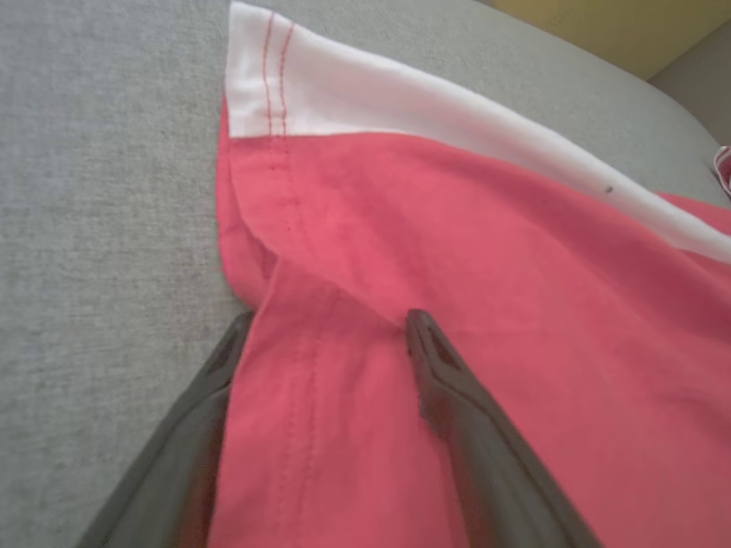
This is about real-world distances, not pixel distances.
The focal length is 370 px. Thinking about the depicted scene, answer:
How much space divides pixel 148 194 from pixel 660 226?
17.3 cm

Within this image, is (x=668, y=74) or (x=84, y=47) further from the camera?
(x=668, y=74)

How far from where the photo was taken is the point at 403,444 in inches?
3.49

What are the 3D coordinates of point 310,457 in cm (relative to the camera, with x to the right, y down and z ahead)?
(-1.2, 4.0, 7.8)

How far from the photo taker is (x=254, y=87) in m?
0.114

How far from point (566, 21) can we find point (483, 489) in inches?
24.15

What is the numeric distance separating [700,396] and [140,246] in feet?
0.618

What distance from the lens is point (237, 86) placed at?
4.45 inches

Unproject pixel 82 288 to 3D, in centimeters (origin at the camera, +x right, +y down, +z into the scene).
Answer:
(-6.5, 0.3, 7.9)

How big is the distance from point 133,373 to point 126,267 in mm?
26

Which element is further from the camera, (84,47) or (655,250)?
(655,250)

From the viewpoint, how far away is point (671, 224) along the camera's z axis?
0.144 m

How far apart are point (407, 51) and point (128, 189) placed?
152 mm

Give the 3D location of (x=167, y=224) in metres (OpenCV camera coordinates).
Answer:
(-0.052, -0.013, 0.094)

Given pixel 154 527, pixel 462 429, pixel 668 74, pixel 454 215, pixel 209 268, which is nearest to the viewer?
pixel 154 527

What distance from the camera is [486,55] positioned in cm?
22.7

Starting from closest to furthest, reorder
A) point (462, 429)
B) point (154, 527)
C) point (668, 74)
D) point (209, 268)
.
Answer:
point (154, 527) → point (462, 429) → point (209, 268) → point (668, 74)

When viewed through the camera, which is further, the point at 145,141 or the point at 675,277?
the point at 675,277

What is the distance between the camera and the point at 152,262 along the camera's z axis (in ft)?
0.290

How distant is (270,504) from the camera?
71 mm

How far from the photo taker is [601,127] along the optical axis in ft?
0.845

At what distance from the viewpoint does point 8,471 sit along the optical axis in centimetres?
6.1
